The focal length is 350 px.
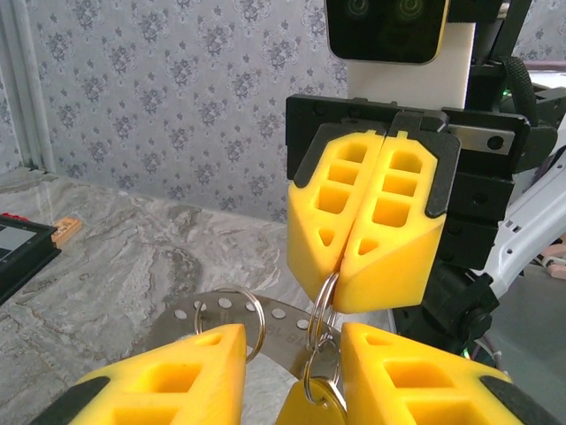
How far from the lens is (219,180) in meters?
0.739

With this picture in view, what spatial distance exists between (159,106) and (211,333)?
0.678 meters

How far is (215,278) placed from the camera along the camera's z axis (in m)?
0.523

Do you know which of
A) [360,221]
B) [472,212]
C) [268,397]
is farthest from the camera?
[268,397]

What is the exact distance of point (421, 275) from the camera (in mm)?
107

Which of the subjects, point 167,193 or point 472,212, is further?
point 167,193

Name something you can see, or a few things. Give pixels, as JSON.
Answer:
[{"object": "keyring", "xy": [324, 299]}]

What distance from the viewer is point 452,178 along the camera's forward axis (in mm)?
111

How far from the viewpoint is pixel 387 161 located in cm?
11.9

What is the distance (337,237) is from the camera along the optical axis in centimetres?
10.3

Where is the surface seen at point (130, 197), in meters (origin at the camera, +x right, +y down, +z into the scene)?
(-0.300, -0.029, 0.661)

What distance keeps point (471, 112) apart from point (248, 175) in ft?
1.998

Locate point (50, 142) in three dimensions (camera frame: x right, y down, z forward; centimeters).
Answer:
(-50.5, -15.1, 73.3)

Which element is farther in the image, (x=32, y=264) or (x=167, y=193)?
(x=167, y=193)

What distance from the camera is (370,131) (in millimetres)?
133

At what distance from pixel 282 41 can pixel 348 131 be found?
53.3cm

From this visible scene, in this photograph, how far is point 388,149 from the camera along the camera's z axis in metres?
0.122

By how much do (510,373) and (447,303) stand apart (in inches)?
7.45
